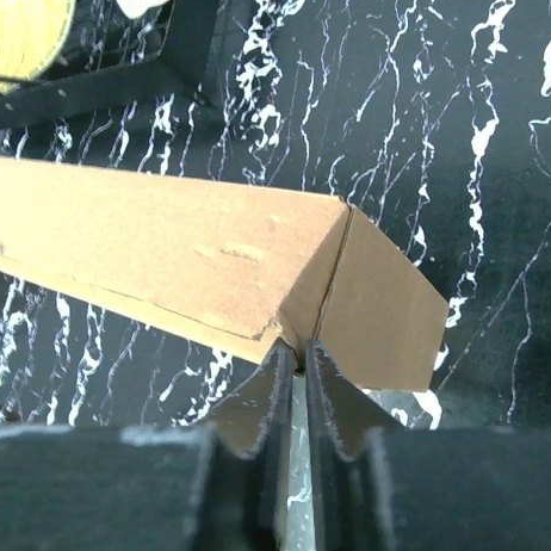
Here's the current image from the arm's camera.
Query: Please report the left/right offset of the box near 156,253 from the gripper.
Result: 2.0 inches to the left
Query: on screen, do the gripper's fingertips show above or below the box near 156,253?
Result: below
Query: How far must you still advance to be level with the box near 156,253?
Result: 1.5 inches
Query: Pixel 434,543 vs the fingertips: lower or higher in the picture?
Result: lower
